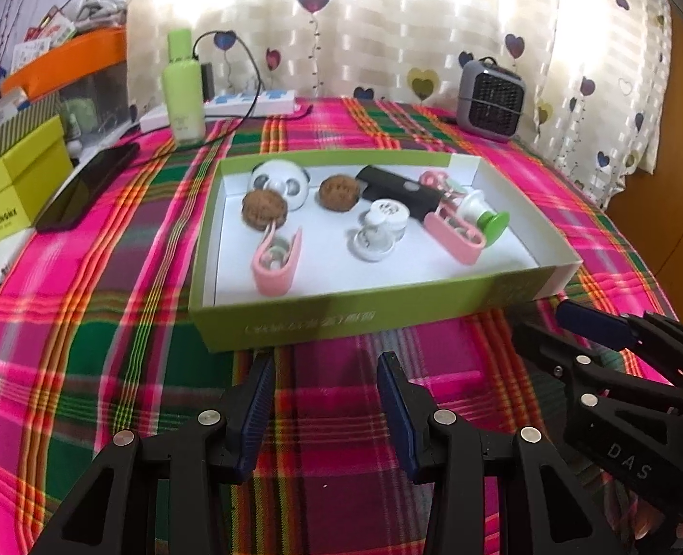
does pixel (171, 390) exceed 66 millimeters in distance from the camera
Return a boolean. true
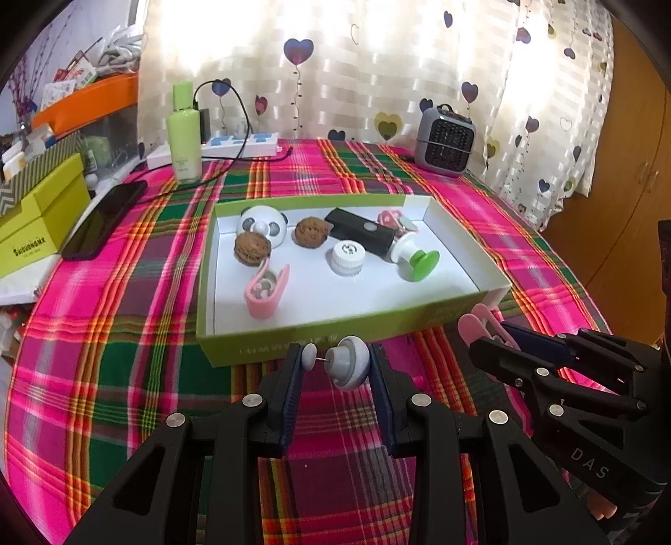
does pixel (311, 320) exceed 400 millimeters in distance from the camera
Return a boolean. false
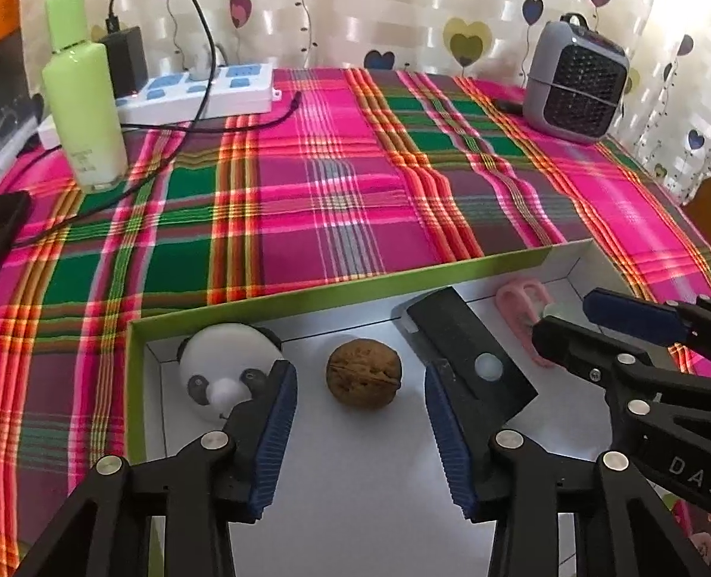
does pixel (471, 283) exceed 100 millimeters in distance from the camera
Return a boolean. true
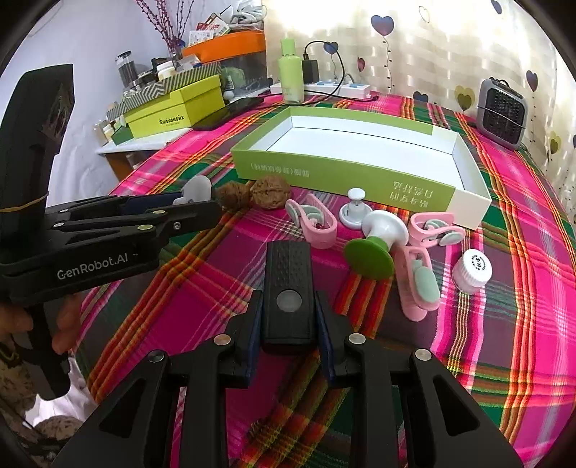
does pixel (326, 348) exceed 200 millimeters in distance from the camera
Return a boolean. false
